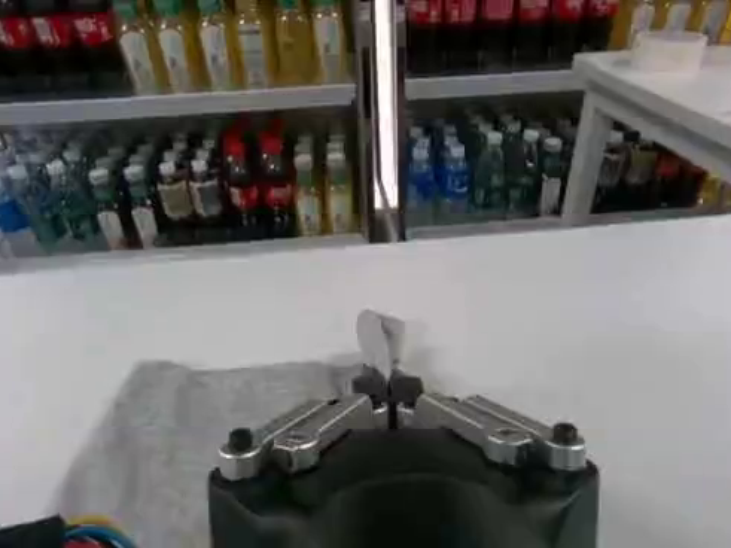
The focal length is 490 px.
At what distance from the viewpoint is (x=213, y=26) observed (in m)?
0.865

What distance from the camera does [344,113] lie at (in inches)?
41.40

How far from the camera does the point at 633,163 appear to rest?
1.053 metres

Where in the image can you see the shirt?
[170,425]

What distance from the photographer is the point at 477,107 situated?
3.452 ft

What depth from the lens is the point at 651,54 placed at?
2.306 feet
